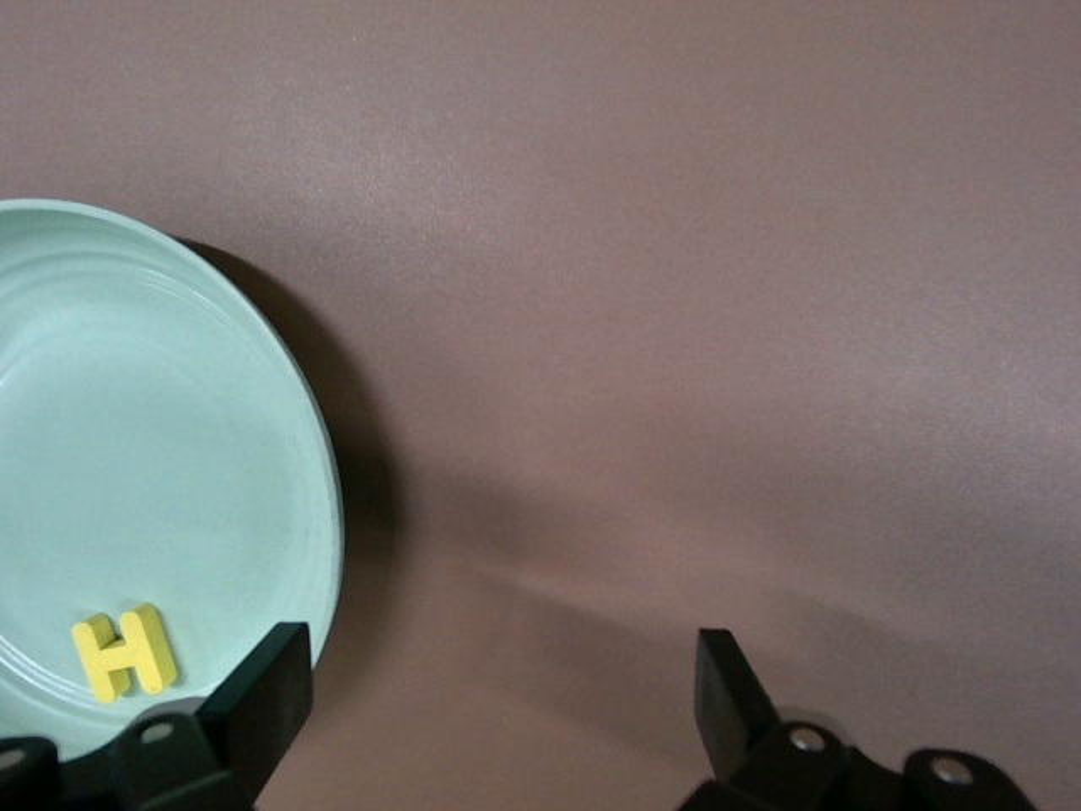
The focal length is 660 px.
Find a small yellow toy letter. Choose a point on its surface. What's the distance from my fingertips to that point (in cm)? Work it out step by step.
Where the fingertips would meet: pixel (504, 660), depth ≈ 16.4 cm
Small yellow toy letter: pixel (144, 651), depth ≈ 23.3 cm
Forward = object depth - fingertip depth = 23.3 - 16.4 = 6.9 cm
Right of the fingertips ≈ -13.4 cm
Down from the fingertips ≈ 2.3 cm
Distance = √(forward² + right² + down²) = √(6.9² + (-13.4)² + 2.3²) = 15.2 cm
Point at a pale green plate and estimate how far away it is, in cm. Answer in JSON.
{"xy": [171, 480], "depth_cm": 23.1}
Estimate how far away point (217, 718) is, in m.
0.114
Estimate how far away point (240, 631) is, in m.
0.234
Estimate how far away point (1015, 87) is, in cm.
18.6
